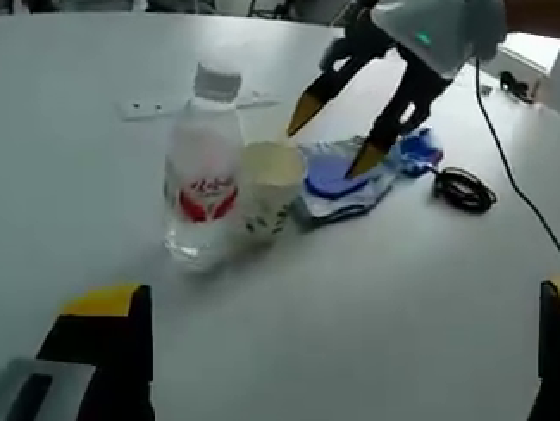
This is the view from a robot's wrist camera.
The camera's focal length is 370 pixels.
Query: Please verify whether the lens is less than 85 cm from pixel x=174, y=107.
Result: Yes
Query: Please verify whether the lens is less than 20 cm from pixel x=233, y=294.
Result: No
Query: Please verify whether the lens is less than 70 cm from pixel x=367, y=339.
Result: Yes
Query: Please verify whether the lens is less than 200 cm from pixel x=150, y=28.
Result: Yes
